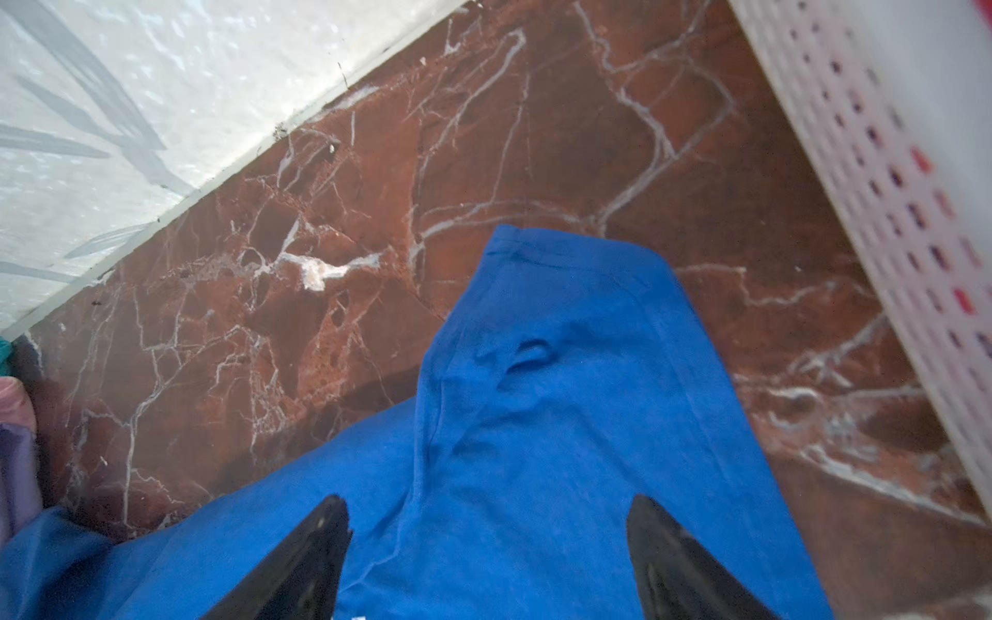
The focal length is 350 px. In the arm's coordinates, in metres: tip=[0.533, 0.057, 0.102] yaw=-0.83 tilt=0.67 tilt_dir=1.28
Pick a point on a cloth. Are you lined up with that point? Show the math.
Cloth: at (573, 407)
Where the gripper would land, going straight down: (544, 436)
Error right in the picture ≈ 0.014 m
Error up in the picture ≈ 0.013 m
Picture right, in the arm's axes = (cos(yaw), sin(yaw)) = (cos(-0.83), sin(-0.83)) = (0.675, -0.738)
Picture up, in the arm's axes = (-sin(yaw), cos(yaw)) = (0.738, 0.675)
Move = error right * picture right + error up * picture up = 0.014 * (0.675, -0.738) + 0.013 * (0.738, 0.675) = (0.019, -0.002) m
Target = tip + move = (0.533, 0.057) + (0.019, -0.002) = (0.552, 0.055) m
Length of the move = sqrt(0.019^2 + (-0.002)^2) = 0.019 m
Lined up (within 0.02 m)? 0.019 < 0.02, so yes
